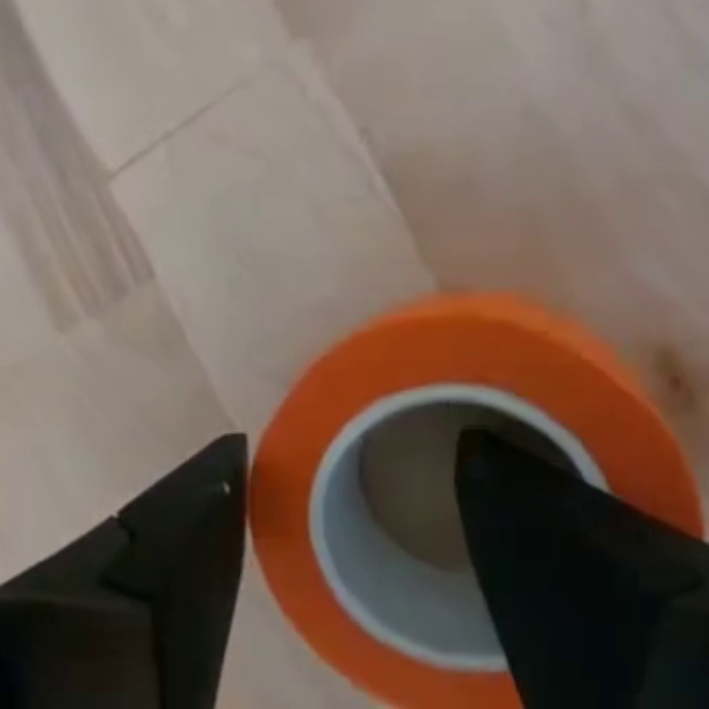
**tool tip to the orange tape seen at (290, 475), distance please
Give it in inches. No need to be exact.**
1

